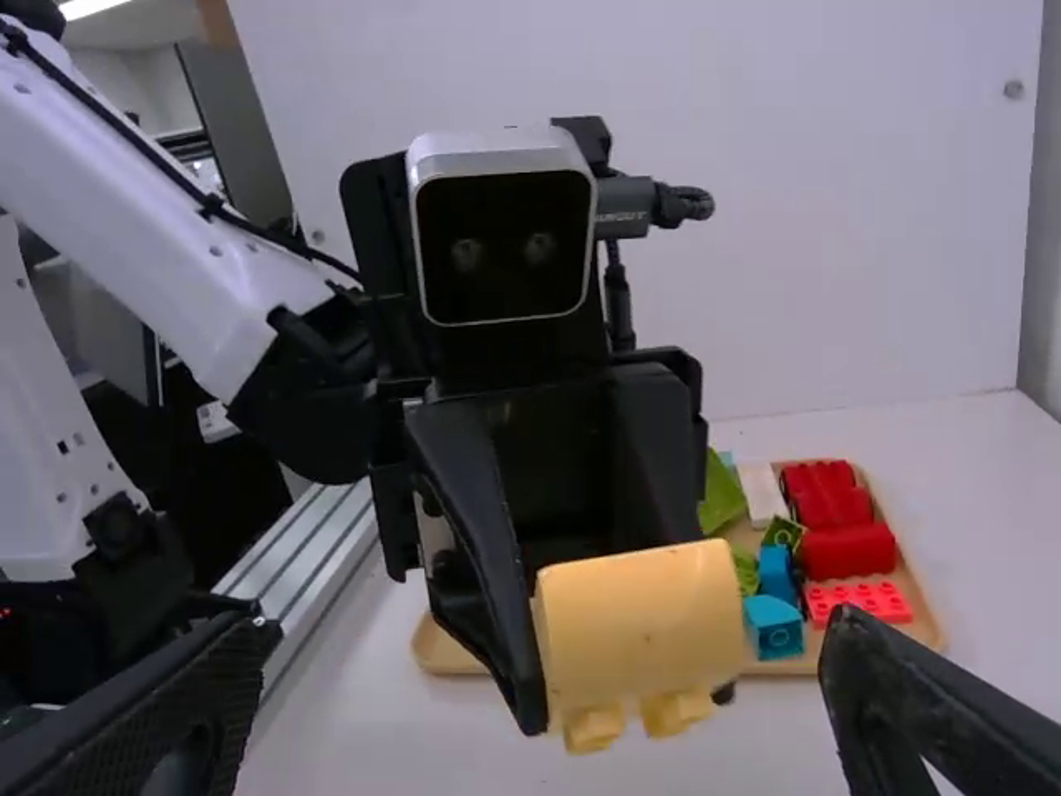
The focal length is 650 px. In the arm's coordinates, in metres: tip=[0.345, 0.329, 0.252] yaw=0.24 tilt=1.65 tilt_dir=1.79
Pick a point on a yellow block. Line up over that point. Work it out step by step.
Yellow block: pixel (645, 627)
Going straight down, the gripper lands at: (543, 670)
Offset right in the picture ≈ 0.016 m
Offset up in the picture ≈ 0.005 m
Picture right, in the arm's axes = (cos(yaw), sin(yaw)) = (cos(0.24), sin(0.24)) = (0.971, 0.238)
Picture up, in the arm's axes = (-sin(yaw), cos(yaw)) = (-0.238, 0.971)
Move = offset right × picture right + offset up × picture up = 0.016 × (0.971, 0.238) + 0.005 × (-0.238, 0.971) = (0.014, 0.009) m
New position = tip + move = (0.345, 0.329) + (0.014, 0.009) = (0.359, 0.338) m
Length of the move = √(0.014² + 0.009²) = 0.017 m
Lined up before the move (within 0.02 m)? 0.017 < 0.02, so yes
